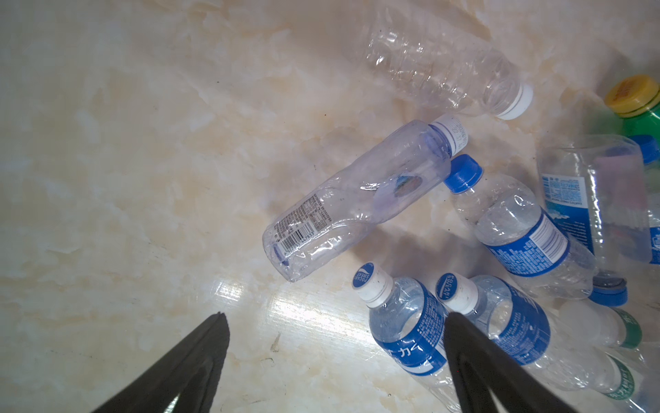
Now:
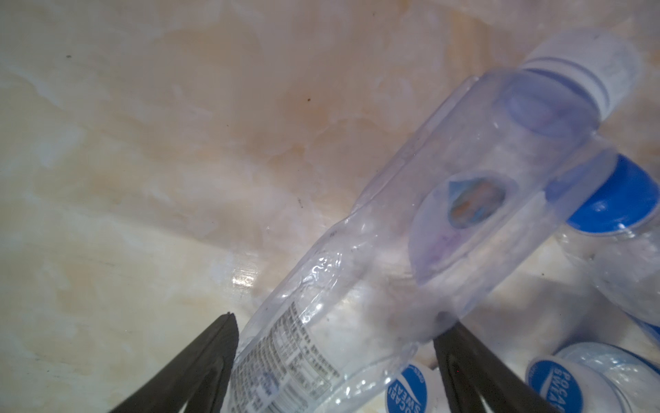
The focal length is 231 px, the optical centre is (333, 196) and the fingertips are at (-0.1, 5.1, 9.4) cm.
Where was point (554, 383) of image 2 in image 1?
[448, 282]
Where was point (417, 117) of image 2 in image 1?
[377, 129]
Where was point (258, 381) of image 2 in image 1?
[292, 222]
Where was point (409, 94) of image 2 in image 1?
[374, 119]
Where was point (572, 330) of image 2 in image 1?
[471, 271]
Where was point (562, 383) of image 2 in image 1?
[451, 281]
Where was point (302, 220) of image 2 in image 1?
[315, 175]
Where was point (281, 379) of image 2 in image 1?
[304, 220]
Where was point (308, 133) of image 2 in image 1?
[323, 130]
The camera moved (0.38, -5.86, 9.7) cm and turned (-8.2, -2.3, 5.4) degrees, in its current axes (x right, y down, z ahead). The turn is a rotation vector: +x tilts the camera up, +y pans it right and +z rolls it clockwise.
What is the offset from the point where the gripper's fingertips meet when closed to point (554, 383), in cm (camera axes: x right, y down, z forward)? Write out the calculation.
Match in image 1: (448, 282)
Lens distortion: small
Without the rotation = (448, 282) rotated by (8.2, 2.3, -5.4) degrees = (461, 236)
Shift in y = 236 - 383 = -147 px
Pixels from centre = 236 - 196 = 40 px
Depth = (focal length * move down - pixels from centre * move ahead) / shift = (231 * (-5.86) - 40 * 9.7) / (-147) = (-1353.66 - 388) / (-147) = -1741.66 / (-147) = 11.8 cm
Right of the camera ~ 11.3 cm
Down from the camera ~ 9.0 cm
Offset = (right, down, depth) - fingertips = (11.3, 9.0, 11.8) - (-0.1, 5.1, 9.4) = (11.4, 3.9, 2.4) cm
Between the fingers? no
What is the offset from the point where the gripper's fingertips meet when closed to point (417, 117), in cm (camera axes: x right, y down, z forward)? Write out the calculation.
Match in image 1: (377, 129)
Lens distortion: small
Without the rotation = (377, 129) rotated by (8.2, 2.3, -5.4) degrees = (381, 86)
Shift in x = 381 - 417 = -36 px
Pixels from centre = 381 - 333 = 48 px
Depth = (focal length * move right - pixels from centre * move ahead) / shift = (231 * 0.38 - 48 * 9.7) / (-36) = (87.78 - 465.6) / (-36) = -377.82 / (-36) = 10.5 cm
Right of the camera ~ 3.8 cm
Down from the camera ~ -3.4 cm
Offset = (right, down, depth) - fingertips = (3.8, -3.4, 10.5) - (-0.1, 5.1, 9.4) = (3.9, -8.5, 1.1) cm
Between the fingers? no
